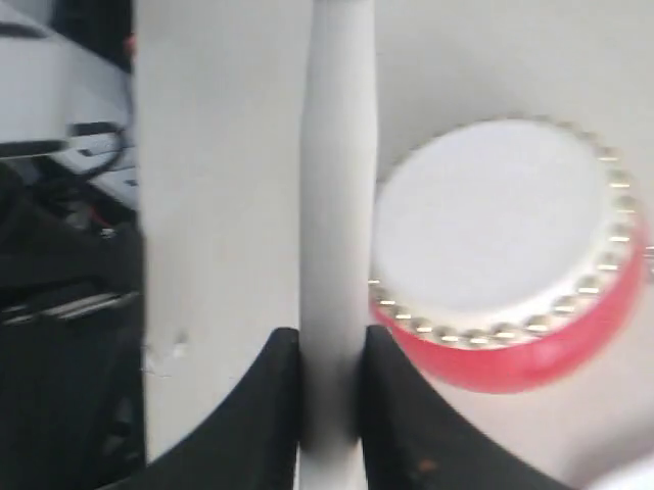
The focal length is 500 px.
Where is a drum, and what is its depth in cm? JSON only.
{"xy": [507, 270], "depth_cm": 21.5}
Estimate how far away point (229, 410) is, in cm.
8.1
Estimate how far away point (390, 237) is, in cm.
24.7
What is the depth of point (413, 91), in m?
0.44
